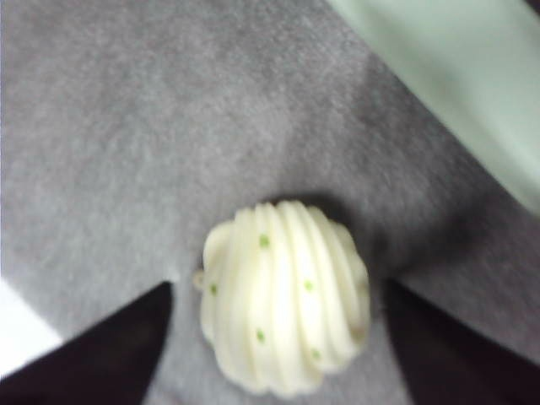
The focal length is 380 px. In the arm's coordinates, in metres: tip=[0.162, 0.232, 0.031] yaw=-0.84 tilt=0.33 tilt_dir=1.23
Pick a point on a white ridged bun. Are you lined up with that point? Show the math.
White ridged bun: at (283, 295)
Going straight down, the gripper lands at: (279, 292)
Error right in the image ~ 0.003 m
Error up in the image ~ 0.005 m
Image right, in the arm's axes = (cos(yaw), sin(yaw)) = (cos(-0.84), sin(-0.84)) = (0.667, -0.745)
Image up, in the arm's axes = (-sin(yaw), cos(yaw)) = (0.745, 0.667)
Move = error right * image right + error up * image up = 0.003 * (0.667, -0.745) + 0.005 * (0.745, 0.667) = (0.006, 0.001) m
Target = tip + move = (0.162, 0.232) + (0.006, 0.001) = (0.168, 0.233) m
Length of the move = sqrt(0.006**2 + 0.001**2) = 0.006 m
Lined up (within 0.02 m)? 0.006 < 0.02, so yes
